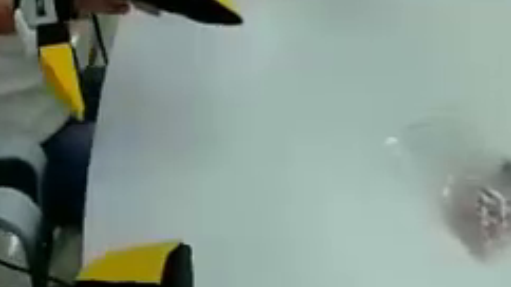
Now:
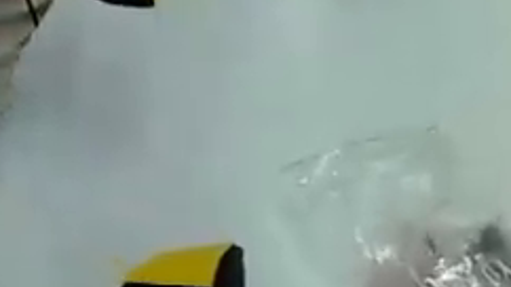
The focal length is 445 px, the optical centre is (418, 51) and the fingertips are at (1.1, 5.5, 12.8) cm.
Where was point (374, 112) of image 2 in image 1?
[417, 113]
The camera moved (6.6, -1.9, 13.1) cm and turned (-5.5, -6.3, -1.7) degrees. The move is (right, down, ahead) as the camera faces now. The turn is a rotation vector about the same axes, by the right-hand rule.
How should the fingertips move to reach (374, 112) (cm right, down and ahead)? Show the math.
Same point in image 1: (417, 113)
Lens distortion: small
Without the rotation = (417, 113) rotated by (5.5, 6.3, 1.7) degrees = (465, 71)
Shift in x = 465 - 374 = 91 px
Pixels from centre = 465 - 418 = 47 px
Depth = (focal length × move right - pixels from centre × move ahead) / shift = (445 × 6.6 - 47 × 13.1) / 91 = (2937 - 615.7) / 91 = 2321.3 / 91 = 25.5 cm
Right of the camera = (x - centre x) × depth / focal length = (374 - 418) × 25.5 / 445 = -2.5 cm
Down from the camera = (y - centre y) × depth / focal length = (112 - 51) × 25.5 / 445 = 3.5 cm
From the fingertips = (right, down, depth) - fingertips = (-2.5, 3.5, 25.5) - (1.1, 5.5, 12.8) = (-3.6, -2.0, 12.7) cm
Between the fingers? no
